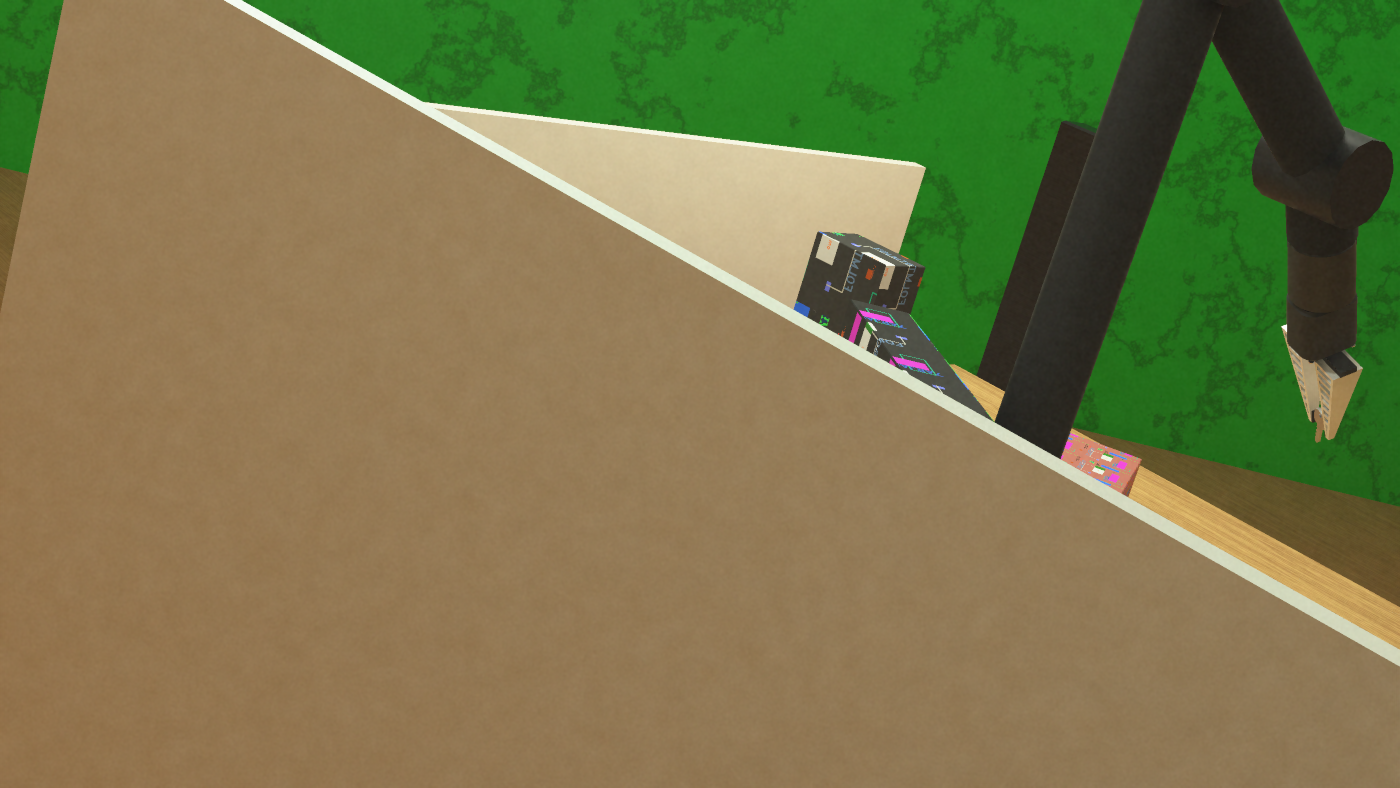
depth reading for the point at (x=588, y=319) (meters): 1.35
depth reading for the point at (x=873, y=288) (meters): 2.32
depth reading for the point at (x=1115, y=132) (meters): 1.77
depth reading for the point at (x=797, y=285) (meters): 2.73
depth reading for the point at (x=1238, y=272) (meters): 5.34
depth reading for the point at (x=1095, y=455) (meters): 2.31
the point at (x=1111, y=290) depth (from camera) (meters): 1.80
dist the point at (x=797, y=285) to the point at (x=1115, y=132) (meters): 0.99
